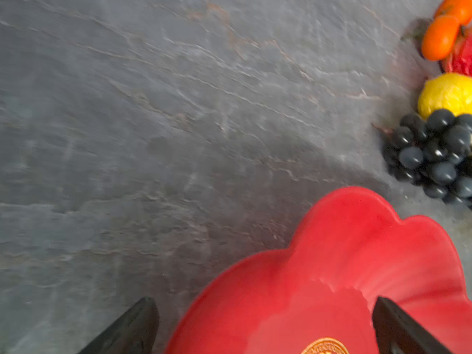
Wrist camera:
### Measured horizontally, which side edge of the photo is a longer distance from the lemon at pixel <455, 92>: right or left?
left

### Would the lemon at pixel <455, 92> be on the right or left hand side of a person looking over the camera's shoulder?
right

